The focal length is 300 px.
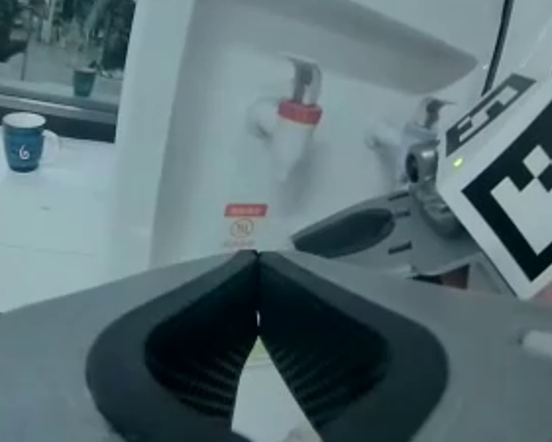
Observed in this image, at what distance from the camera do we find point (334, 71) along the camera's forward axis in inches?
7.48

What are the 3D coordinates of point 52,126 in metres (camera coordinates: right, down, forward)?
(-0.544, -0.189, 0.586)

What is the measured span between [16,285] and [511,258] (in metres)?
0.45

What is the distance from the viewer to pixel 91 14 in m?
0.60

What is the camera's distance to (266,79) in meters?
0.17

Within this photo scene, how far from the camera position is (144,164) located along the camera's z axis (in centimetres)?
16.1

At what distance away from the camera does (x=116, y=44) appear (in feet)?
2.25

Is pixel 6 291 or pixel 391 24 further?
pixel 6 291

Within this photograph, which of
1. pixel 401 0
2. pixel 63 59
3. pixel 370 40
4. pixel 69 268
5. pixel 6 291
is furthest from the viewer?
pixel 63 59

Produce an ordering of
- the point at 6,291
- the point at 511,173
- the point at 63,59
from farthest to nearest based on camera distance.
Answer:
the point at 63,59
the point at 6,291
the point at 511,173

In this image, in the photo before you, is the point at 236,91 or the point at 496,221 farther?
the point at 236,91

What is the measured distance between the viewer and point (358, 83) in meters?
0.20

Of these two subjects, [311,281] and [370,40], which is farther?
[370,40]

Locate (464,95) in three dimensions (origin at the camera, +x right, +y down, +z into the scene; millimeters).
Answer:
(178, -103, 234)

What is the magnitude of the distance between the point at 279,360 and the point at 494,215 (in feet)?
0.31

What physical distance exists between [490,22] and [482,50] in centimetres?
2.6

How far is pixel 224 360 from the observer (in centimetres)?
9.9

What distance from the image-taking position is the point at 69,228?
0.40 metres

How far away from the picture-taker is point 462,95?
0.23 m

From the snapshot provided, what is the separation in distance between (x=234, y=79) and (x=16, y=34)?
92.2 cm

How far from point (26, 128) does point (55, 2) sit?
489 mm

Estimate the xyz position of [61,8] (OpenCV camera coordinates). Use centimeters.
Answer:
(-60.7, -53.6, 55.4)

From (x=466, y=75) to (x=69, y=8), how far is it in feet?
3.05
